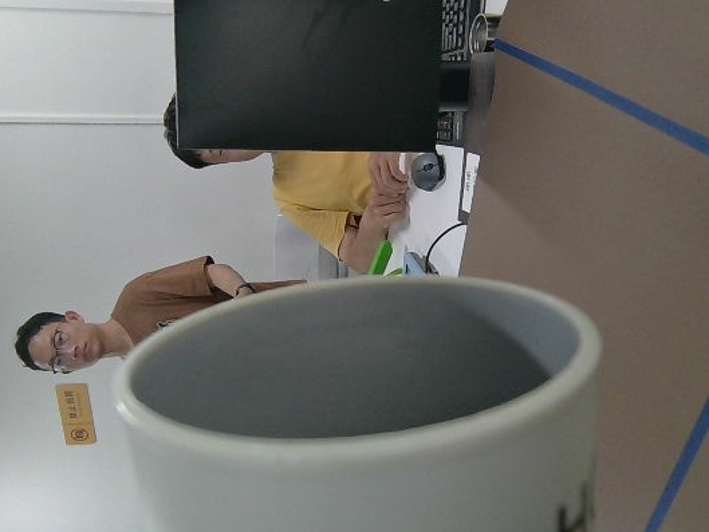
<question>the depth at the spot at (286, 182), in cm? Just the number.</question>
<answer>162.9</answer>
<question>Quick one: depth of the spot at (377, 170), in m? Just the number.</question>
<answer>1.266</answer>
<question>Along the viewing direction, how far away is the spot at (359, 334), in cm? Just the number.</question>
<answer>15.4</answer>
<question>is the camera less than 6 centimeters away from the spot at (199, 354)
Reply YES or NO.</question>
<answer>NO</answer>
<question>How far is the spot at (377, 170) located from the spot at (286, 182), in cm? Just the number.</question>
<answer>42.9</answer>
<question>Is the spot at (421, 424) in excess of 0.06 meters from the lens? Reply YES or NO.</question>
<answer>YES</answer>
